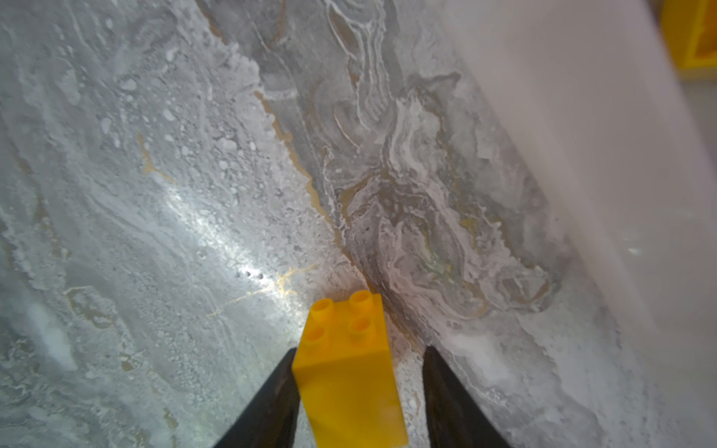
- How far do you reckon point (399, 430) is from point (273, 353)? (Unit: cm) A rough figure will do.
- 6 centimetres
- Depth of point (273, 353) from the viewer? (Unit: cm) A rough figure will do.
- 12 centimetres
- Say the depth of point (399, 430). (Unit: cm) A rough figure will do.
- 8 centimetres
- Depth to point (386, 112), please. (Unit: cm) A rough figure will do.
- 9 centimetres
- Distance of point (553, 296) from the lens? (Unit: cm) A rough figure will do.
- 11 centimetres
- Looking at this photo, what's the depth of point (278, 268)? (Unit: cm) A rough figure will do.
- 11 centimetres
